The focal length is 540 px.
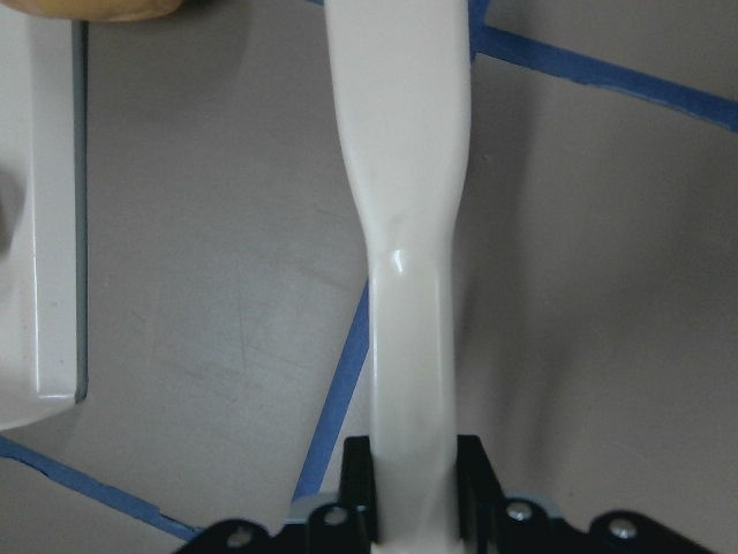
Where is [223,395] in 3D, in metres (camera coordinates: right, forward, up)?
(-0.065, 0.235, -0.052)

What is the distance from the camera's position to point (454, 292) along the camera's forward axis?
0.215 metres

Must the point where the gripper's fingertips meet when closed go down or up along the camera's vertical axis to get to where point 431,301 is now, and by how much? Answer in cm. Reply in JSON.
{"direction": "up", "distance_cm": 5.1}

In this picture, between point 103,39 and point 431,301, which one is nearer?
point 431,301

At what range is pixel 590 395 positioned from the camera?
21.1 cm

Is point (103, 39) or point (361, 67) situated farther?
point (103, 39)

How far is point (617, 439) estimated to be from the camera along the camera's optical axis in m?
0.211

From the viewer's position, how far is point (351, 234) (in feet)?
0.717

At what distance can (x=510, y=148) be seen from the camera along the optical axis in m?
0.206

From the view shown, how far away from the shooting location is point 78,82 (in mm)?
230

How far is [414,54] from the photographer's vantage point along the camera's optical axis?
0.137 meters

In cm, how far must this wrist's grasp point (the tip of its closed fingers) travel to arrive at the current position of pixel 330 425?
7.4

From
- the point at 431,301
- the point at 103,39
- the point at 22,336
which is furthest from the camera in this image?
the point at 22,336

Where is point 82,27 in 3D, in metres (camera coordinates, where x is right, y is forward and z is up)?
(-0.123, 0.227, 0.106)

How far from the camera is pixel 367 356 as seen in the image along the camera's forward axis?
223 mm

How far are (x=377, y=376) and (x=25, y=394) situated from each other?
0.199 metres

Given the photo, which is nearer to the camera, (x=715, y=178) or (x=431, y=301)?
(x=431, y=301)

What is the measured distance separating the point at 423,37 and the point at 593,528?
0.119 meters

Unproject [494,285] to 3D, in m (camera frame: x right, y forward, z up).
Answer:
(0.048, 0.212, -0.003)

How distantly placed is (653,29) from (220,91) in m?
0.167

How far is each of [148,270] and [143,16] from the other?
105 mm

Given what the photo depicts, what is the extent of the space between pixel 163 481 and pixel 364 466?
5.82 inches

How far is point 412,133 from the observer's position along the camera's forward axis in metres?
0.139

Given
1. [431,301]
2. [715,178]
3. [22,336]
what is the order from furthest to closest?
1. [22,336]
2. [715,178]
3. [431,301]

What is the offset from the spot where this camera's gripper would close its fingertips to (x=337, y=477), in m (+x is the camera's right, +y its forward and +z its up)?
(-0.026, 0.070, -0.028)

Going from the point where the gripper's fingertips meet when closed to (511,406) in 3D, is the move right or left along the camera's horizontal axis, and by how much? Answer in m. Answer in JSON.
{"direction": "right", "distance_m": 0.045}

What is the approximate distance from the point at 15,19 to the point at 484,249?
22.5cm
